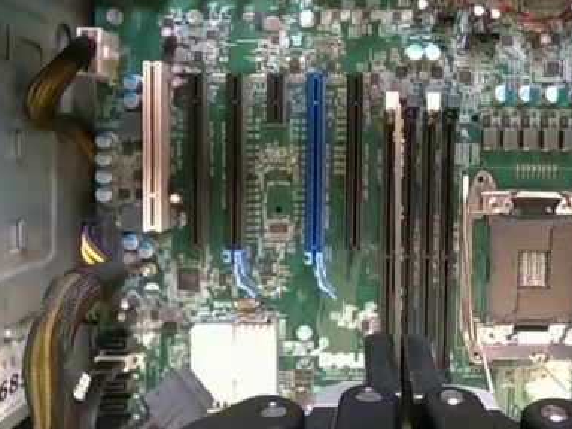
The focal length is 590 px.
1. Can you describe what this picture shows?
It shows the inside of a computer seen from above, with a circuit board full of slots and components, bundled cables on the left, and a dark gripper reaching in from the bottom.
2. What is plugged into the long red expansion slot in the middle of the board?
There is no long red slot there; the brightly coloured one is blue, and no card is plugged into it.
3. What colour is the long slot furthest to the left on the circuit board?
It is a cream or off-white colour.
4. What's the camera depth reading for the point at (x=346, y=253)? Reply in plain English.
Roughly 12.1 in from the viewpoint.
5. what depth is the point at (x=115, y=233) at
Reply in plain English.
I'd estimate 12.2 in.
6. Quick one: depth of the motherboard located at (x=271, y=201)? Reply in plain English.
12.2 in or so.
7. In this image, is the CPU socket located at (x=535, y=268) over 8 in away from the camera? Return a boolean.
true
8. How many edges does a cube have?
A cube has twelve edges.
